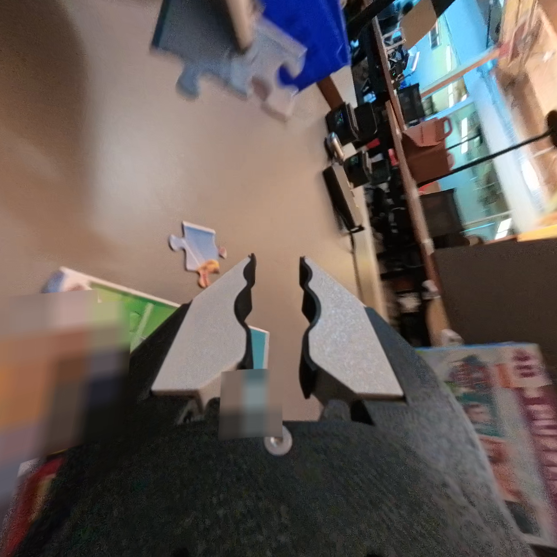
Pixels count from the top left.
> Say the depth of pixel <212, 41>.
Close to 10.7 cm.
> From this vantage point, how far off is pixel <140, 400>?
Estimated at 6.1 cm.
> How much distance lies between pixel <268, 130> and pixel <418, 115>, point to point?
Around 308.8 cm, point to point.
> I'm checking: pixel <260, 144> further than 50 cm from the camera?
No
